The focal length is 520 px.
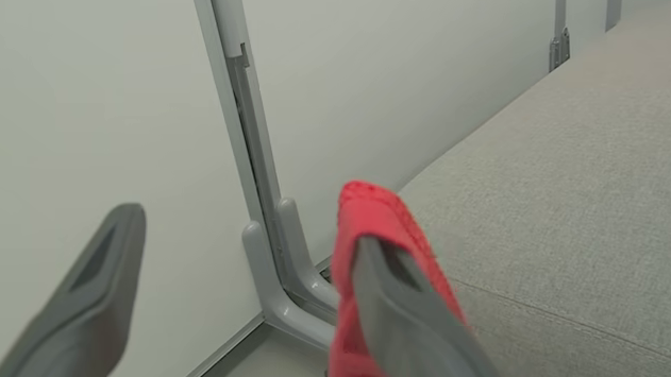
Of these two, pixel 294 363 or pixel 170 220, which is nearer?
pixel 170 220

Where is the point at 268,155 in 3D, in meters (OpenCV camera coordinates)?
(-0.102, -0.051, 0.795)

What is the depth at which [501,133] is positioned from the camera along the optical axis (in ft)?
2.22

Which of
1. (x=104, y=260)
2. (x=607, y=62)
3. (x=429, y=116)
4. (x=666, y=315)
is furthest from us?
(x=429, y=116)

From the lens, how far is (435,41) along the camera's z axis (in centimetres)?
109.1

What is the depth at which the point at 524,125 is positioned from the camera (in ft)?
2.23

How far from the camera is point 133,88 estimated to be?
59.7cm

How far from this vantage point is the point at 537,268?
0.45 m

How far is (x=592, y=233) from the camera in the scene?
0.47 meters

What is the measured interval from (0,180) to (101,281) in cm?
52.1

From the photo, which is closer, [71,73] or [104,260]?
[104,260]

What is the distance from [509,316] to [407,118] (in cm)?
67.6

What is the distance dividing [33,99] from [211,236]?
12.40 inches

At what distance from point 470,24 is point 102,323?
1.22m

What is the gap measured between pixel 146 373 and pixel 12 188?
1.077 ft

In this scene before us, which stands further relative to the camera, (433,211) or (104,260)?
(433,211)

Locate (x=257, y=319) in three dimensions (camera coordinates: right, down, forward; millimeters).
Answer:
(-128, 217, 857)

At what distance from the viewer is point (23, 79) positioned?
497 millimetres

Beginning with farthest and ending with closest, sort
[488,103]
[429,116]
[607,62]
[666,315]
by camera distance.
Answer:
[488,103]
[429,116]
[607,62]
[666,315]

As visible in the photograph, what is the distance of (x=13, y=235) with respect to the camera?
20.47 inches

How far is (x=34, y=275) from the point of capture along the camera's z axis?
0.55m

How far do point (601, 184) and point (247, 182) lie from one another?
17.94 inches

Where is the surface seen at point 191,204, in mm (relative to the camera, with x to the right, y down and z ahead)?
(-197, 22, 700)
